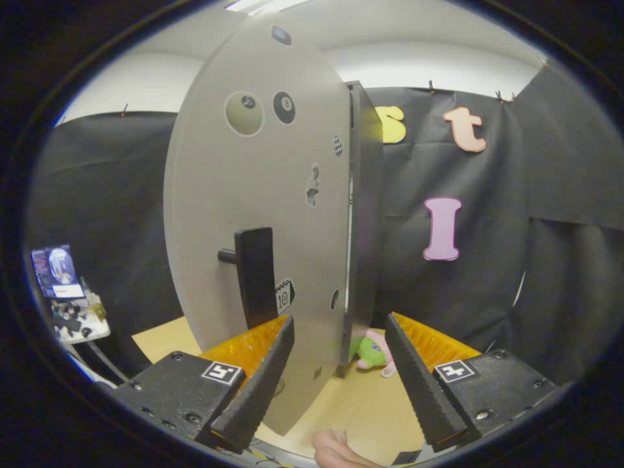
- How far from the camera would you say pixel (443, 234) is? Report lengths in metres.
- Approx. 0.697 metres
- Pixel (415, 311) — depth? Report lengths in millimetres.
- Approx. 770 millimetres
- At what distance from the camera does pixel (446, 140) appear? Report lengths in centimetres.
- Approx. 65.1 centimetres
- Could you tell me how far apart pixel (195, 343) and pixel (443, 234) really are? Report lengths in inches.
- Approx. 44.6 inches
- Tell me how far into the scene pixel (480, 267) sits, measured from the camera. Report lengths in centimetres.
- Approx. 63.7 centimetres
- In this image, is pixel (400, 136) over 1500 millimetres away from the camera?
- No
